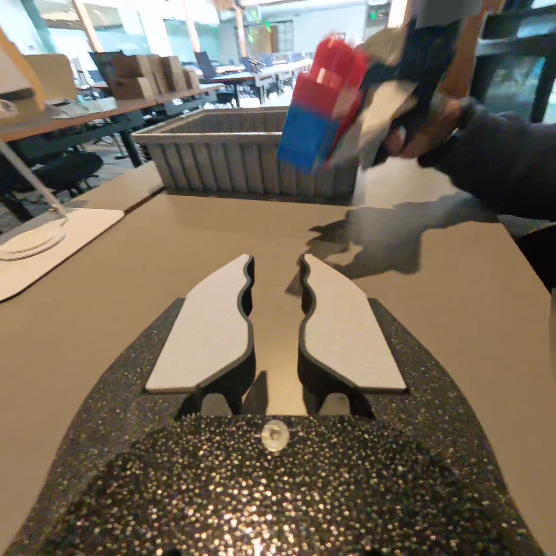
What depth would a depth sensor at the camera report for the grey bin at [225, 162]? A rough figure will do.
About 0.42m
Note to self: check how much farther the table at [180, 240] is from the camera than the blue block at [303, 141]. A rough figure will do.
About 0.17m
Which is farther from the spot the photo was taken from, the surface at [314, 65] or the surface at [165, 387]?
The surface at [314, 65]
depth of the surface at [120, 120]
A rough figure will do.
About 1.71m
